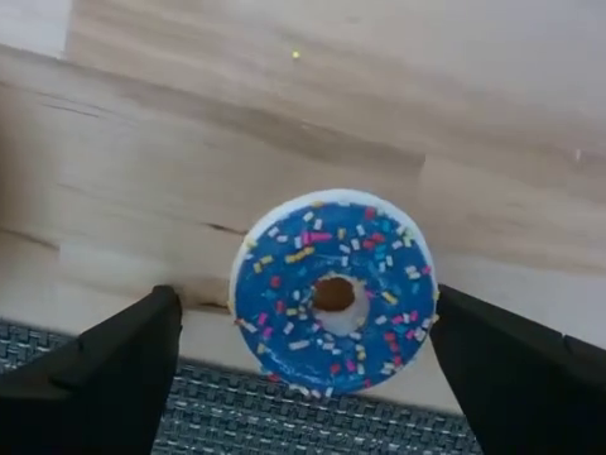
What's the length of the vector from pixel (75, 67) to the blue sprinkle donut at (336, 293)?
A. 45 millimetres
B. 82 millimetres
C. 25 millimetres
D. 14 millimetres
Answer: B.
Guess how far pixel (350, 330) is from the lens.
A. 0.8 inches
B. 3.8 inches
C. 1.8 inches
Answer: B.
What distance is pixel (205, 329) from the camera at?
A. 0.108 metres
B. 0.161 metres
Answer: A.
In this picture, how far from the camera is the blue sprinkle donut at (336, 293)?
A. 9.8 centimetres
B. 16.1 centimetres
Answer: A.
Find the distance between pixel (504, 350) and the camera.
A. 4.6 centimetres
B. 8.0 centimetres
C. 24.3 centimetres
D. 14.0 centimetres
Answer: B.
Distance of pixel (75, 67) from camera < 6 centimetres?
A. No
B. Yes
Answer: A.
